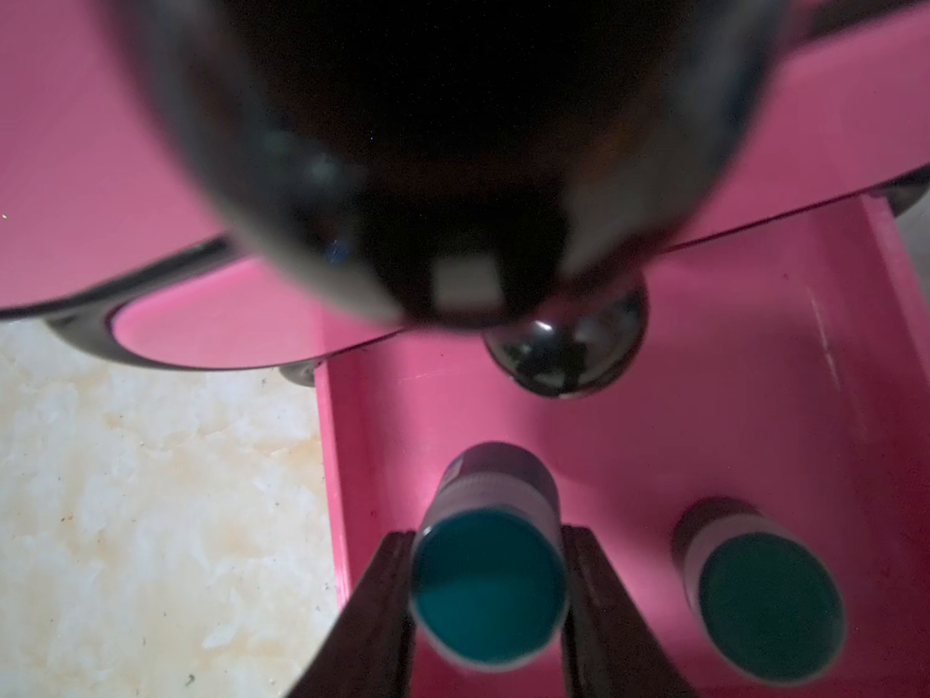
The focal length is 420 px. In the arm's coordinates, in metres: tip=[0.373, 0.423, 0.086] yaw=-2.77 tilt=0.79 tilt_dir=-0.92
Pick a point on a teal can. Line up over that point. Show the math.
Teal can: pixel (489, 587)
Where the gripper would land: (484, 563)
Error right in the picture ≈ 0.005 m
Error up in the picture ≈ -0.001 m
Picture right, in the arm's axes = (cos(yaw), sin(yaw)) = (cos(-2.77), sin(-2.77)) = (-0.932, -0.363)
Picture up, in the arm's axes = (-sin(yaw), cos(yaw)) = (0.363, -0.932)
Move = error right * picture right + error up * picture up = 0.005 * (-0.932, -0.363) + (-0.001) * (0.363, -0.932) = (-0.005, -0.001) m
Goal = tip + move = (0.373, 0.423) + (-0.005, -0.001) = (0.368, 0.422) m
Length of the move = sqrt((-0.005)^2 + (-0.001)^2) = 0.005 m
Lined up before moving (within 0.02 m)? 0.005 < 0.02, so yes
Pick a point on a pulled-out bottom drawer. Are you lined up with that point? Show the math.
Pulled-out bottom drawer: pixel (789, 421)
Where the gripper would land: (484, 563)
Error right in the picture ≈ 0.085 m
Error up in the picture ≈ 0.031 m
Picture right, in the arm's axes = (cos(yaw), sin(yaw)) = (cos(-2.77), sin(-2.77)) = (-0.932, -0.363)
Picture up, in the arm's axes = (-sin(yaw), cos(yaw)) = (0.363, -0.932)
Move = error right * picture right + error up * picture up = 0.085 * (-0.932, -0.363) + 0.031 * (0.363, -0.932) = (-0.068, -0.060) m
Goal = tip + move = (0.373, 0.423) + (-0.068, -0.060) = (0.305, 0.363) m
Length of the move = sqrt((-0.068)^2 + (-0.060)^2) = 0.091 m
Lined up (within 0.02 m)? 0.091 >= 0.02, so no
